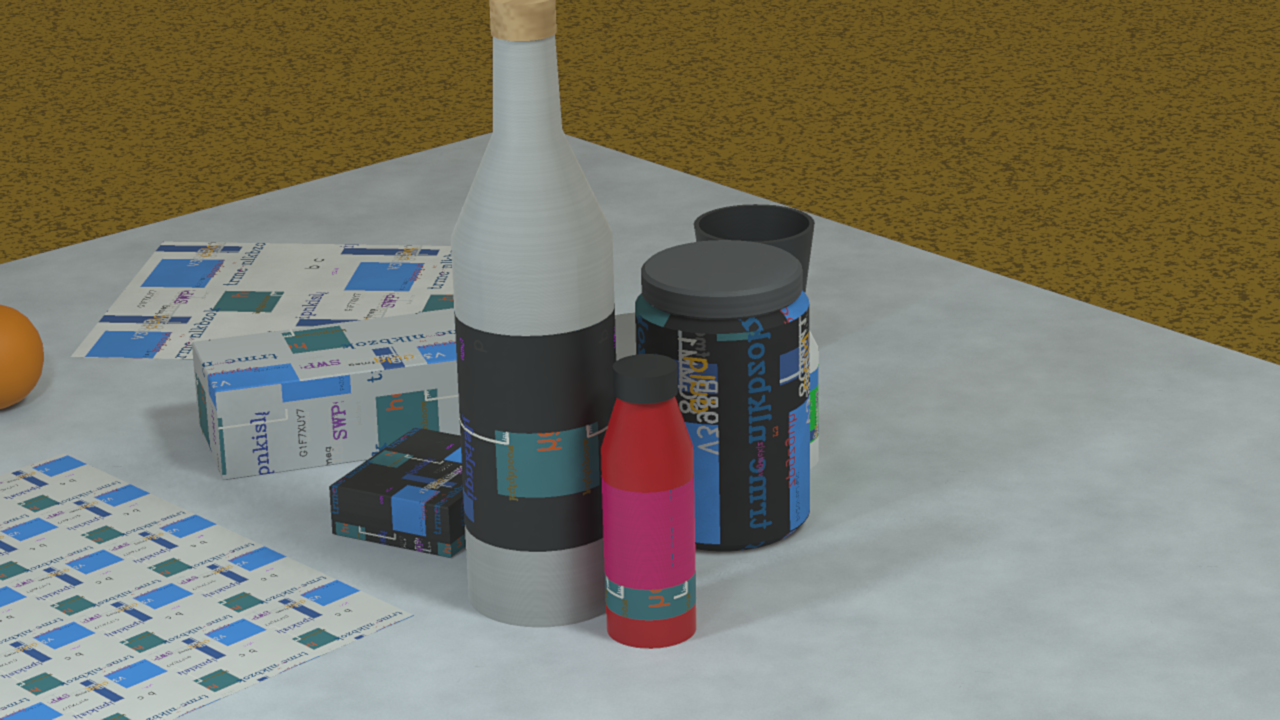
Q: For this image, determine the depth of the box at 324,391. Roughly is fine.
A: 1.6 m
Q: distance camera the bottle at 532,346
Roughly is fine.
A: 1.4 m
Q: Depth to the jar at 736,382, please. Roughly is fine.
A: 1.5 m
